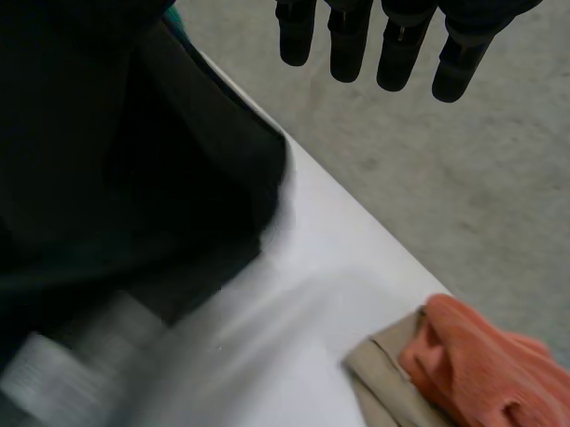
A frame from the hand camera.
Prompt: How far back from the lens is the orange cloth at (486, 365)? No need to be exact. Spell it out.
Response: Twenty-nine centimetres.

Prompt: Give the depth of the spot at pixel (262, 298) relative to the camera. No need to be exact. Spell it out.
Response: Thirty-eight centimetres.

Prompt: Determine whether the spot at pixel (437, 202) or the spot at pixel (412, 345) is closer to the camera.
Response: The spot at pixel (412, 345).

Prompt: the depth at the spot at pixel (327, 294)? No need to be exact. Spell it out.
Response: Forty-five centimetres.

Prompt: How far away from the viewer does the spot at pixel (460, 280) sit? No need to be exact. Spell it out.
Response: Sixty-eight centimetres.

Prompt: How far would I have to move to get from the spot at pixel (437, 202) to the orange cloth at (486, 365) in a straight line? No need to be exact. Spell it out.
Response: Forty-three centimetres.

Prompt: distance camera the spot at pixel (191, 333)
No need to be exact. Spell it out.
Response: Thirty centimetres.

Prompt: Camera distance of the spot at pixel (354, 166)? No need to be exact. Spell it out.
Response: Seventy-three centimetres.

